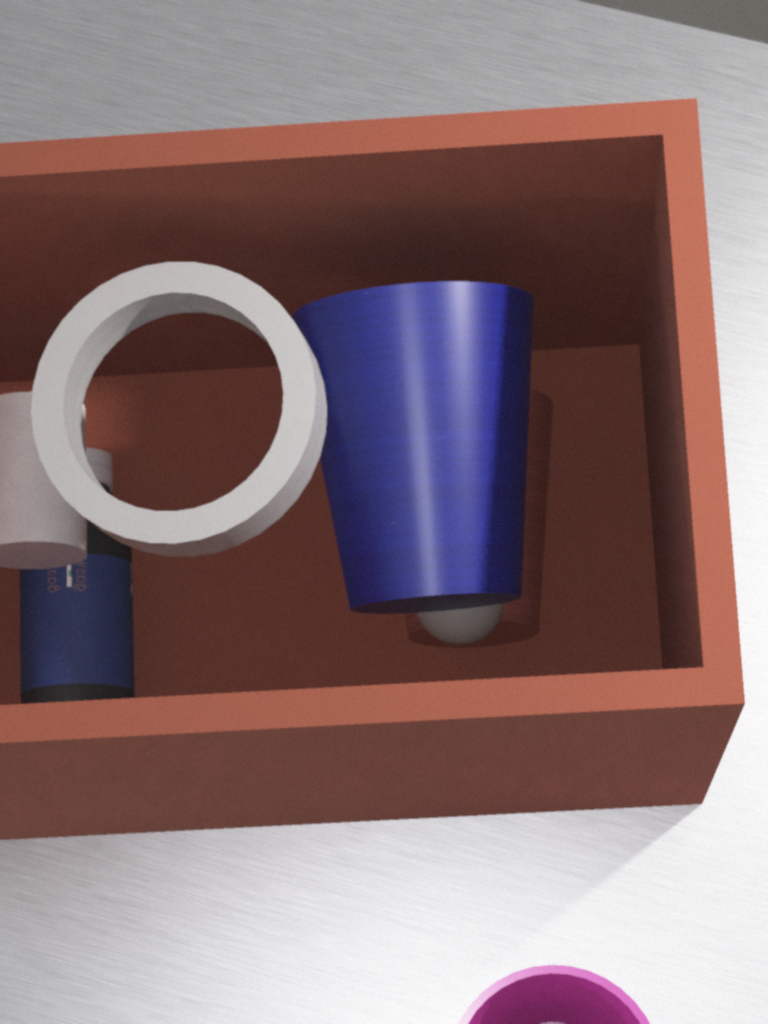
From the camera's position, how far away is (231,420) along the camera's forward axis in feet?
3.414

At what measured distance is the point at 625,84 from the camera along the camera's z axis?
107.0 cm

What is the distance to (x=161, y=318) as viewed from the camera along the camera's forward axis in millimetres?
982

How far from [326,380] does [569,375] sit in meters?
0.186

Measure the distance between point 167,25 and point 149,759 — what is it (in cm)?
38.6

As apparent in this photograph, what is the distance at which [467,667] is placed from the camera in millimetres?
1009

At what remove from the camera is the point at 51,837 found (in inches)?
39.56

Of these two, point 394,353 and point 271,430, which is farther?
point 271,430

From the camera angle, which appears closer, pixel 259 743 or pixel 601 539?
pixel 259 743

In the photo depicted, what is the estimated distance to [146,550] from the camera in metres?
0.871

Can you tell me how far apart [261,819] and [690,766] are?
178 mm

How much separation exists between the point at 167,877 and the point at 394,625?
0.437 feet

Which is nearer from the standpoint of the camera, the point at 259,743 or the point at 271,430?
the point at 259,743

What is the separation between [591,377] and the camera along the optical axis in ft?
3.398

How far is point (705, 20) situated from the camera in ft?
6.283

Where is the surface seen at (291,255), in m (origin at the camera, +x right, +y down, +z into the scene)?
(-0.033, -0.093, 0.922)

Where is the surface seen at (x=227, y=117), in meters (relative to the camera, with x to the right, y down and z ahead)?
(-0.066, -0.167, 1.077)
